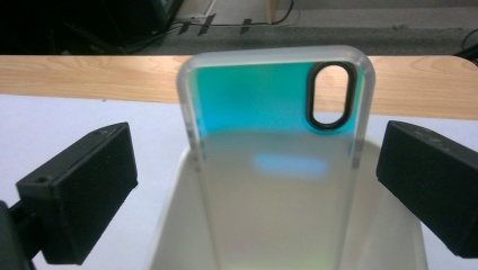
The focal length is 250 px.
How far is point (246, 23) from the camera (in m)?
1.500
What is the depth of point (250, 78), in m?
0.101
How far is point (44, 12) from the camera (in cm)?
116.8
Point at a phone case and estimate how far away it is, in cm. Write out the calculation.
Pixel: (277, 159)
Edges: (194, 158), (359, 158)
Size in the image = 359 − 194 = 165 px
True size ≈ 7.4 cm
Distance from the camera = focal length × true size / size in the image = 250 × 7.4 / 165 = 11.2 cm
